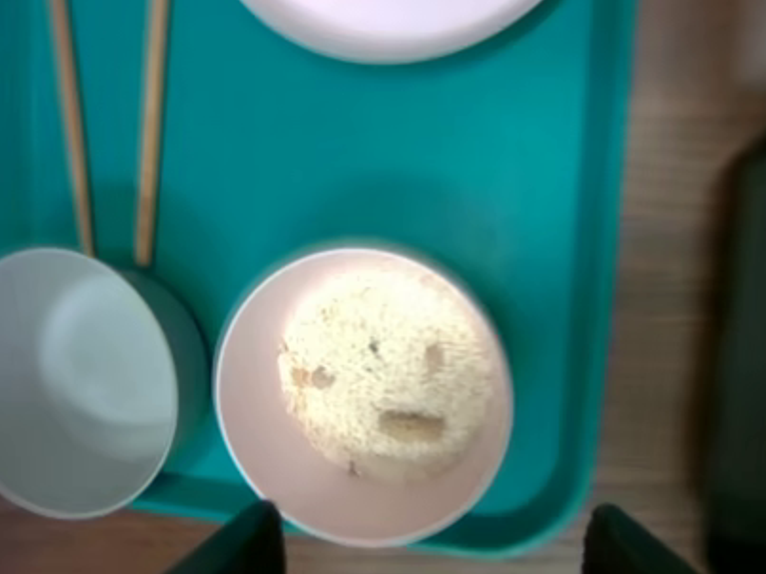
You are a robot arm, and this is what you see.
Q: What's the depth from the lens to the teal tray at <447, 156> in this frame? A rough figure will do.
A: 28 centimeters
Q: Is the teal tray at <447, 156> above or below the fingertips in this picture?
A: above
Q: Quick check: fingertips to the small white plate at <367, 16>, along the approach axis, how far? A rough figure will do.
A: 23 centimeters
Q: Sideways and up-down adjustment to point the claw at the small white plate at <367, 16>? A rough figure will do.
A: 3 centimeters left / 8 centimeters up
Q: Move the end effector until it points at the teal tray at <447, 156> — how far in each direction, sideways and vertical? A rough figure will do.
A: 1 centimeter right / 2 centimeters up
